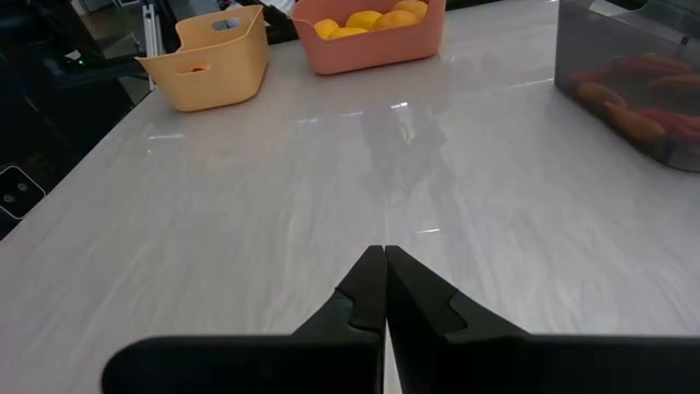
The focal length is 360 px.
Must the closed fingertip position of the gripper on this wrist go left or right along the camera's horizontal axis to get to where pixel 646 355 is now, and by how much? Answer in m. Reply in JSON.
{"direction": "right", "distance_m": 0.019}

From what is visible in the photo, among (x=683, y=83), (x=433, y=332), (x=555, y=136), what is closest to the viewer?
(x=433, y=332)

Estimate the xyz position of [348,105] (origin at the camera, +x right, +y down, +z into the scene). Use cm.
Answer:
(-0.3, -10.9, 41.3)

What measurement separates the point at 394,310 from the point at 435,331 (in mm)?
28

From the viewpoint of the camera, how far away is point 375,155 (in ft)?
1.071

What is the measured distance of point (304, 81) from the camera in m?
0.495

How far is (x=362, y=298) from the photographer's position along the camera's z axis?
0.071m

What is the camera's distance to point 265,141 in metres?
0.383

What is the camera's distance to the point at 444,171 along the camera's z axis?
293 mm

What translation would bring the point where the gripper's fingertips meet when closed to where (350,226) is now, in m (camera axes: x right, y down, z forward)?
(-0.011, 0.002, 0.155)

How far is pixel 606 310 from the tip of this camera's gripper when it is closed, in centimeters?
15.0

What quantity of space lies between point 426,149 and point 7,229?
1.318ft

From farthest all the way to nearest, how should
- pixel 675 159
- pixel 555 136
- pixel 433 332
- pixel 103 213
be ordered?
pixel 103 213, pixel 555 136, pixel 675 159, pixel 433 332

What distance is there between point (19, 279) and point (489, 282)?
1.164ft

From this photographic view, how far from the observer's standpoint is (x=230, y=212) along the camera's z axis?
0.299m

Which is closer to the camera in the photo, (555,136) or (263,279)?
(263,279)

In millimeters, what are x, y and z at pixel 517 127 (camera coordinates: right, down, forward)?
(153, -65, 322)

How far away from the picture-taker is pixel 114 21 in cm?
70.5

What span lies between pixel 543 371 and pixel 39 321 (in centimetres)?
32.2

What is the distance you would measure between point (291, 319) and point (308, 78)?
37.6 cm

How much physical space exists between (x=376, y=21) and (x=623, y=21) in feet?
1.002

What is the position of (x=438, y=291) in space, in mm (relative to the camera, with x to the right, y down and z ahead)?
(18, 20, 75)

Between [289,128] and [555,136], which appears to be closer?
[555,136]

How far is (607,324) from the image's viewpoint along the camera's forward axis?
179 mm

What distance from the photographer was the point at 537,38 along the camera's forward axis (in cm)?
47.0

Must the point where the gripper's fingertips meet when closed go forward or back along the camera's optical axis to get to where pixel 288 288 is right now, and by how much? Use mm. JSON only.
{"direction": "forward", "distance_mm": 121}
